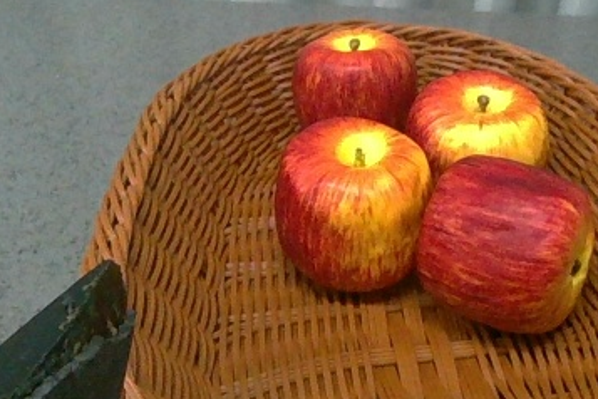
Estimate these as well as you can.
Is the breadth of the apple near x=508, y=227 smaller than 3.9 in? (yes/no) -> Yes
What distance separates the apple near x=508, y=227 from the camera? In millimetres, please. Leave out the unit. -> 243
